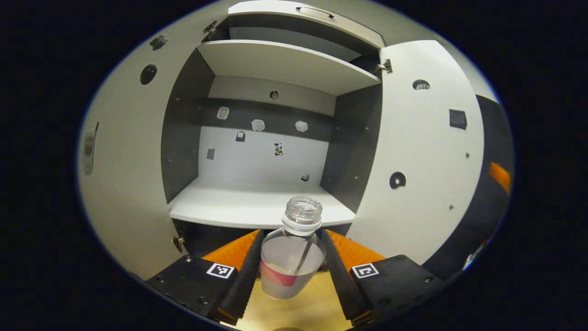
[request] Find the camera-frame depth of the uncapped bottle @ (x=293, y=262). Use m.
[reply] 0.098 metres
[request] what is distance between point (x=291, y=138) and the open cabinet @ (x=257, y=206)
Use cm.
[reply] 30.5 centimetres
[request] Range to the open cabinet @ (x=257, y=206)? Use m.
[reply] 0.352 metres
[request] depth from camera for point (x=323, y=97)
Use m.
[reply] 0.510 metres
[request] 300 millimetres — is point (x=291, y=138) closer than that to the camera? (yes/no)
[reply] No
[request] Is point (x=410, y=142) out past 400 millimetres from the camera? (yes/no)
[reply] No
